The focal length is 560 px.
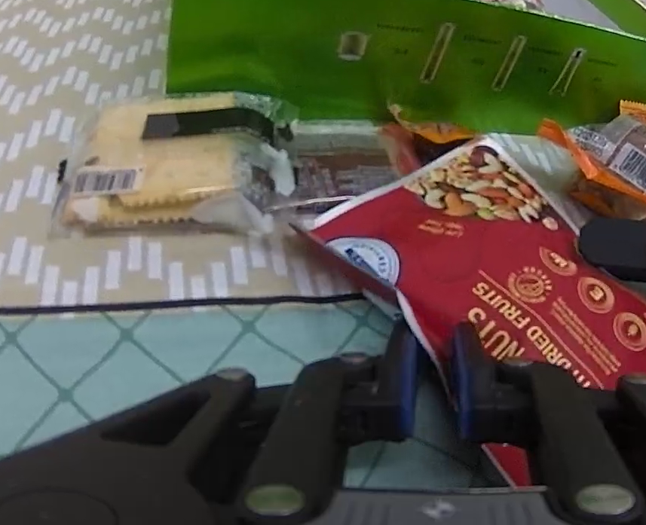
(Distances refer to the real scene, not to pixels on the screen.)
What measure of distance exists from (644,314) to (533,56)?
0.129 meters

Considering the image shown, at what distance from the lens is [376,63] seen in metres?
0.222

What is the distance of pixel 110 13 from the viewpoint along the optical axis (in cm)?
27.8

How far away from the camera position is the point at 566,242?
0.656 ft

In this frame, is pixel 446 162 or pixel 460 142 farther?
pixel 460 142

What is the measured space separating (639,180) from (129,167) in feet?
0.657

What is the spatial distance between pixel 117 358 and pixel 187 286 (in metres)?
0.034

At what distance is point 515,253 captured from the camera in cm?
19.1

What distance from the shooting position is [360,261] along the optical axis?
0.178 meters

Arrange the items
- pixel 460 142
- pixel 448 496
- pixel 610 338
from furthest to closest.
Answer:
pixel 460 142 → pixel 610 338 → pixel 448 496

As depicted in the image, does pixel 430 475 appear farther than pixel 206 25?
No

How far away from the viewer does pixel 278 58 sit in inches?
8.34

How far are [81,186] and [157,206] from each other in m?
0.029

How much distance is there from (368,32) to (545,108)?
109 millimetres

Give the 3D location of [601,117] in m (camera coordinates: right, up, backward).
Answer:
(0.152, 0.079, -0.274)

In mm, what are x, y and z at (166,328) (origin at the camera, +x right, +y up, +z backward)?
(-47, -20, -163)

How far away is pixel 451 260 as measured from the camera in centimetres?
18.3

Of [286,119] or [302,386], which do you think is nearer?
[302,386]

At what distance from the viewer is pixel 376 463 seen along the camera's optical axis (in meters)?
0.147

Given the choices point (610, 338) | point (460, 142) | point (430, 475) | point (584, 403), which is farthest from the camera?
point (460, 142)

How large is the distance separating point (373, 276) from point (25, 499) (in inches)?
5.28

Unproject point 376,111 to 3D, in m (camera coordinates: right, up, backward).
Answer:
(0.023, 0.067, -0.243)

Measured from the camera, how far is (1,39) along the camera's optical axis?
0.242m
